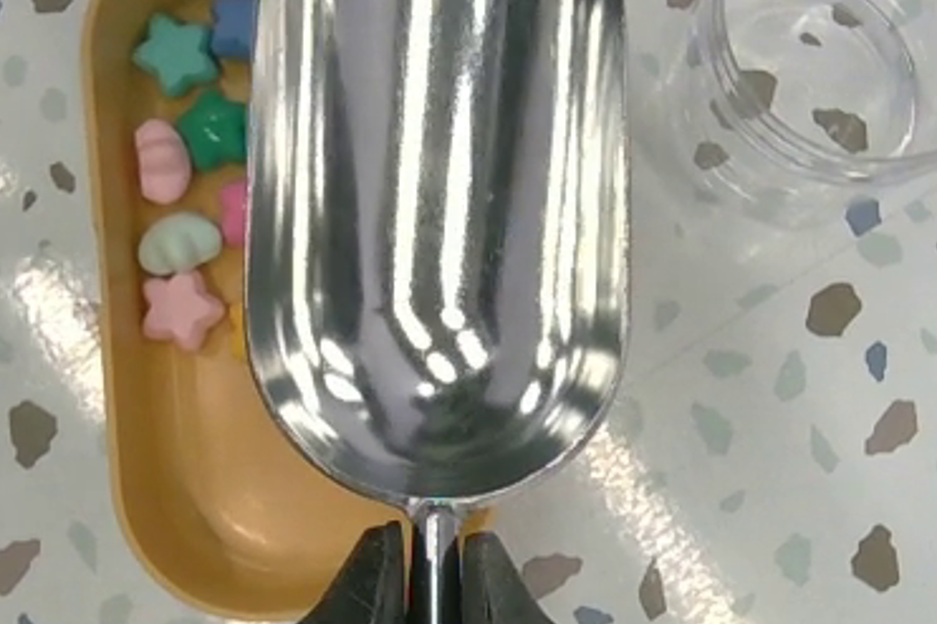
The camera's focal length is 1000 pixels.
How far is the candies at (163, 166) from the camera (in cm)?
28.9
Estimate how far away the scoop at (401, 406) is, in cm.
14.1
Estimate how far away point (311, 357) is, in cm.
13.9
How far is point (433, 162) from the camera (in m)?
0.13
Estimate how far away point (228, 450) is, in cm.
29.7
